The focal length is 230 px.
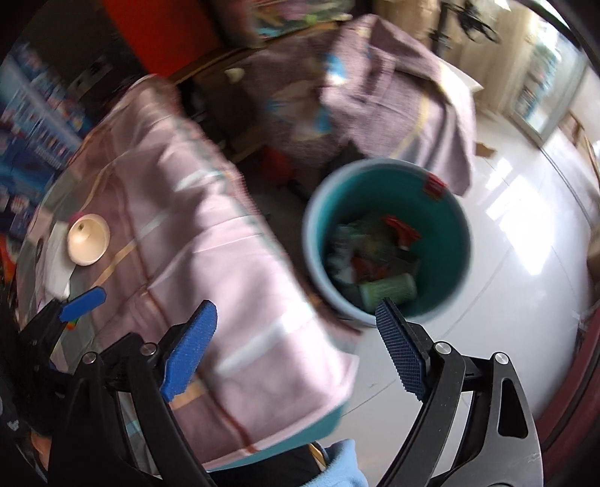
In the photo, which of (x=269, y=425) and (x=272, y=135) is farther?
(x=272, y=135)

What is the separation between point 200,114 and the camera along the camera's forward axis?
0.532 m

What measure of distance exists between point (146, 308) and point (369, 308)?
0.315m

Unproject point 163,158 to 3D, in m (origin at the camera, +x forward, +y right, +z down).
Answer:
(0.257, -0.178, -0.112)

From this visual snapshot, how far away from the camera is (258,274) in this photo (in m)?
0.216

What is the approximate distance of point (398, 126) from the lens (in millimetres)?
302

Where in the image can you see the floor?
(525, 232)

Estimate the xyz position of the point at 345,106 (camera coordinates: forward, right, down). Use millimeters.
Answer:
(277, 68, -189)

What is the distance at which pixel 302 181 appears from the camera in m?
0.795

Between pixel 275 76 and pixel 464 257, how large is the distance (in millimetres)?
409

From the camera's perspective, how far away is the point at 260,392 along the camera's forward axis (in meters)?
0.170

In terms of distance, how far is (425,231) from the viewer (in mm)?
353

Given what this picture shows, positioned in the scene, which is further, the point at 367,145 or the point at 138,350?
the point at 367,145

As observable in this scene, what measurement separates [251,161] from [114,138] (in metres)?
0.583

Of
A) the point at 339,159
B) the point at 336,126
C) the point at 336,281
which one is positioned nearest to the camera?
the point at 336,126

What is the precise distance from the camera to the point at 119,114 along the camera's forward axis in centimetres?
33.8

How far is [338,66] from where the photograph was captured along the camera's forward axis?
26.2cm

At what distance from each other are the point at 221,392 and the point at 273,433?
0.203 feet
